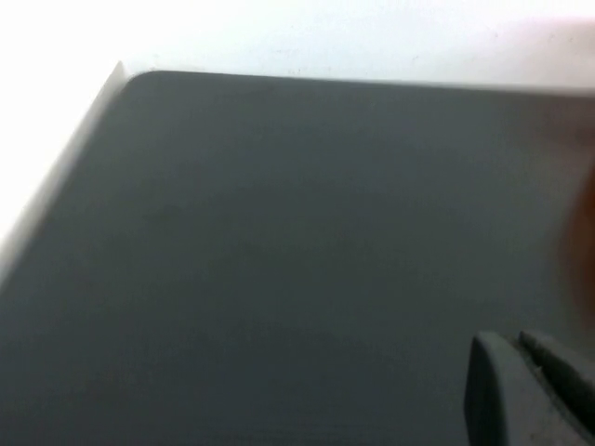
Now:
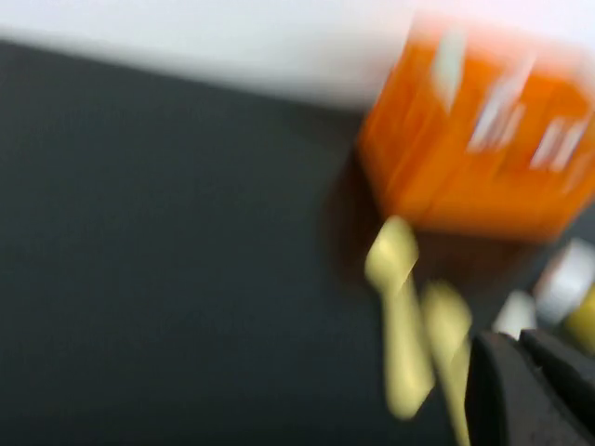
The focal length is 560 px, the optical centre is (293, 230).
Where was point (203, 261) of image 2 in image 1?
[438, 267]
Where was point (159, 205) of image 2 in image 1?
[384, 215]
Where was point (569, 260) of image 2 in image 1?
out of view
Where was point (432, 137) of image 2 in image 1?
out of view
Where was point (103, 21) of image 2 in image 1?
[319, 65]
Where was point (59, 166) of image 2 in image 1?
[286, 183]
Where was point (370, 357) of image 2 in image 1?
out of view
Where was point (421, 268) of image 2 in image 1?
out of view
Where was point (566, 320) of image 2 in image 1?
out of view
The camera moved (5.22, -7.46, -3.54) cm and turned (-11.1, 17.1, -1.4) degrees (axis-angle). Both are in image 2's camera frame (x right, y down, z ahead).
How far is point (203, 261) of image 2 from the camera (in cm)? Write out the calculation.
In image 1: (438, 267)
Lens distortion: small
Without the rotation = (438, 267) rotated by (11.1, -17.1, 1.4) degrees = (268, 159)
Parallax in y = 159 - 261 = -102 px
Pixels from centre = 159 - 230 = -71 px
Depth = (focal length * move down - pixels from centre * move ahead) / parallax = (560 * (-7.46) - (-71) * (-3.54)) / (-102) = (-4177.6 - 251.34) / (-102) = -4428.94 / (-102) = 43.4 cm
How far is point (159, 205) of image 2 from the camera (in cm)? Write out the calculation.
In image 1: (384, 215)
Lens distortion: small
Without the rotation = (384, 215) rotated by (11.1, -17.1, 1.4) degrees = (217, 104)
Parallax in y = 104 - 205 = -101 px
Pixels from centre = 104 - 230 = -126 px
Depth = (focal length * move down - pixels from centre * move ahead) / parallax = (560 * (-7.46) - (-126) * (-3.54)) / (-101) = (-4177.6 - 446.04) / (-101) = -4623.64 / (-101) = 45.8 cm
